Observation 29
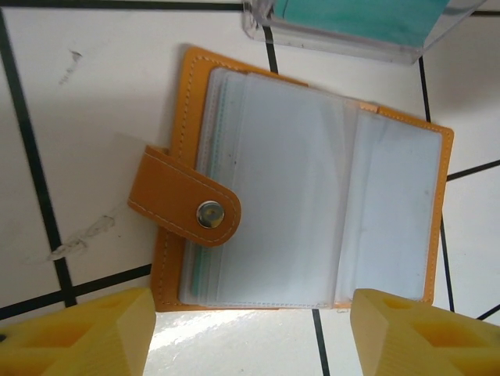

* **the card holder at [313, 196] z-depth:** 13.7 centimeters
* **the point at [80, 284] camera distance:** 11.1 centimeters
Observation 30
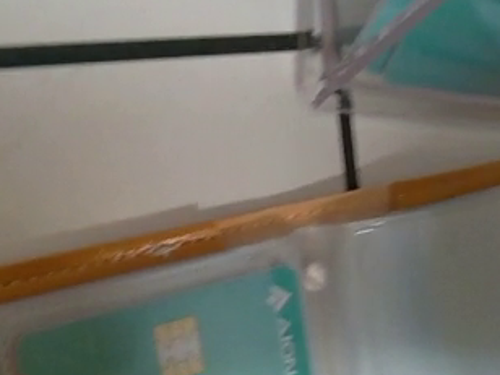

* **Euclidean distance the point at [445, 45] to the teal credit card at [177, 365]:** 8.2 centimeters
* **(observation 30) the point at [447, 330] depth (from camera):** 14.5 centimeters
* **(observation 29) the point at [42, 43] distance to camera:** 10.5 centimeters
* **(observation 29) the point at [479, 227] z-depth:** 20.6 centimeters
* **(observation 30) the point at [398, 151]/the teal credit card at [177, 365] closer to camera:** The teal credit card at [177, 365]
